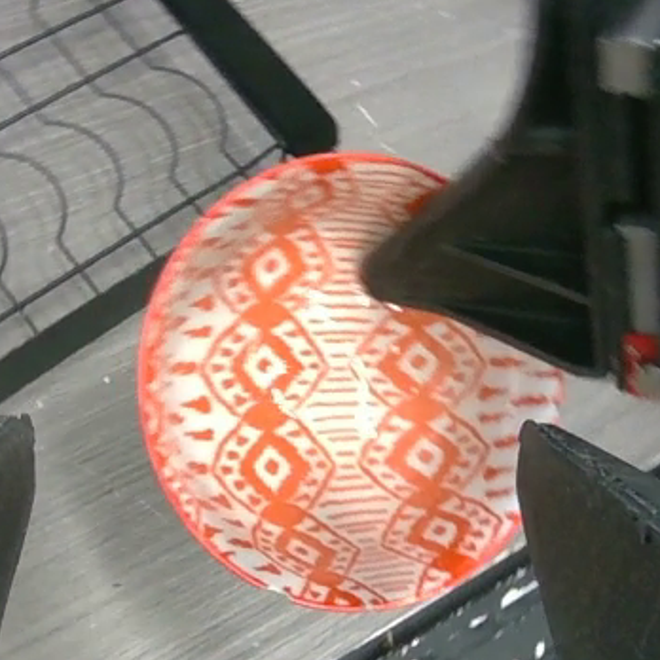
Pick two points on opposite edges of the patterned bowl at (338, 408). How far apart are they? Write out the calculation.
Real span ~ 11.7 cm
Edges: (222, 200), (454, 585)
Span in pixels = sqrt((454 - 222)**2 + (585 - 200)**2) = 449 px
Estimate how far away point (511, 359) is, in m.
0.242
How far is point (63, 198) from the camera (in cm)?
44.1
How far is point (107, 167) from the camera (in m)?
0.454
